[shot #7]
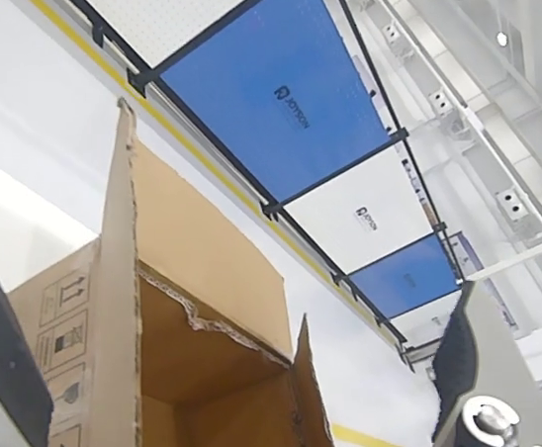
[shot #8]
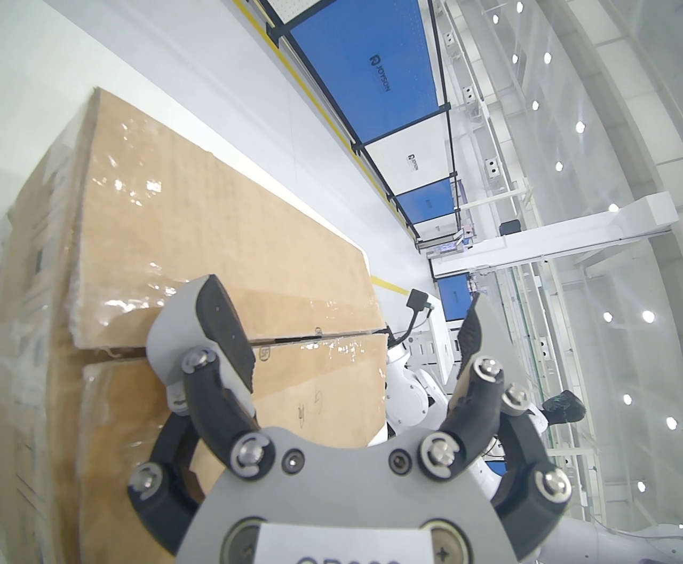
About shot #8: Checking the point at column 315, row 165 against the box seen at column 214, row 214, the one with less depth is the box seen at column 214, row 214.
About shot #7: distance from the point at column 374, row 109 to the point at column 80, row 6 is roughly 5.9 feet
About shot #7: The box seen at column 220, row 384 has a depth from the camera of 1.8 feet.
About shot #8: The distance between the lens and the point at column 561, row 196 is 16.8 feet.
